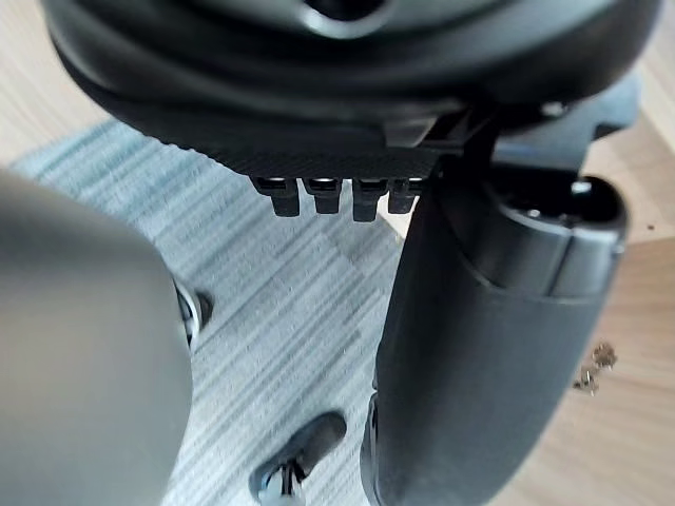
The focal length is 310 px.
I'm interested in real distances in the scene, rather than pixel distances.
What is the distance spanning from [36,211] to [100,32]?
0.111 meters

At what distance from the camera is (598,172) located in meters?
0.582

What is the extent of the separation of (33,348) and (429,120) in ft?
0.423

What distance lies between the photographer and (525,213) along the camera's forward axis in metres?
0.040

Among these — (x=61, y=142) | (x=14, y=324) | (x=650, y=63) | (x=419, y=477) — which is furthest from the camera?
(x=61, y=142)

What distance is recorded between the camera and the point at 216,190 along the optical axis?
57.2 centimetres

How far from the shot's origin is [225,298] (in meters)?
0.560

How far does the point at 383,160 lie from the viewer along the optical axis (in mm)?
60

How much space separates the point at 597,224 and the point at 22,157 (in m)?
0.690

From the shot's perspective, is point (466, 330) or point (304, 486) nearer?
point (466, 330)

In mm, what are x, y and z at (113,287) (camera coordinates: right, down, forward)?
(-96, 8, 128)

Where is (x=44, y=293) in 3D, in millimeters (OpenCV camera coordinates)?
(-101, 8, 102)

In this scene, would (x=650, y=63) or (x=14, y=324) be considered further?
(x=650, y=63)

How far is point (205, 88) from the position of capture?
4.1cm

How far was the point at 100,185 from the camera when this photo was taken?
20.42 inches

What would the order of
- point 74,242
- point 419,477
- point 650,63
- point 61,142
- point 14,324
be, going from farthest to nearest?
point 61,142, point 650,63, point 74,242, point 14,324, point 419,477

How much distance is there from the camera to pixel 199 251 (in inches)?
21.84

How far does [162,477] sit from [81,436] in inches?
2.39

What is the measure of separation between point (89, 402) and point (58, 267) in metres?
0.049

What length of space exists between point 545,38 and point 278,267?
22.86 inches

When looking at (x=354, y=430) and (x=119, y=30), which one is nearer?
(x=119, y=30)

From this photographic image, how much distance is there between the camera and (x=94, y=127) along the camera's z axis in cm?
50.2

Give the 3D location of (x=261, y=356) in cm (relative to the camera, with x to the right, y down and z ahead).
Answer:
(-16.4, 16.0, 56.9)
